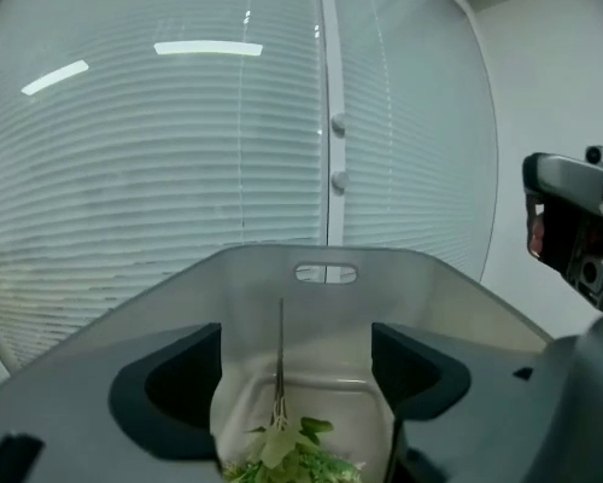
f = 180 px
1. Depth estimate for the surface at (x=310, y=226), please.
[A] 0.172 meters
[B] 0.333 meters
[B]
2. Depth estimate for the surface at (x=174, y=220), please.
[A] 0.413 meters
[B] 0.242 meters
[B]
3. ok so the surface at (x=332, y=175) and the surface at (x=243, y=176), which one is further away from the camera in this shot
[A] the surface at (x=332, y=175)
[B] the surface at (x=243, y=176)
[A]
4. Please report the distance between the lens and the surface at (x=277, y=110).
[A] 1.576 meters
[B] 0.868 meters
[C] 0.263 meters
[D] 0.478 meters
[C]
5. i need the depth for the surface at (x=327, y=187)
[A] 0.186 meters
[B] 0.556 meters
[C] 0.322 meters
[C]
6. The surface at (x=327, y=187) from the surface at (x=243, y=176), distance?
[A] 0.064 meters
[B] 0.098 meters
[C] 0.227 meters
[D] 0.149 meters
[D]
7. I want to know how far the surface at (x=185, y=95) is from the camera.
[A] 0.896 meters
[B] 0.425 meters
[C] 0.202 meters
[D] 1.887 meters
[C]
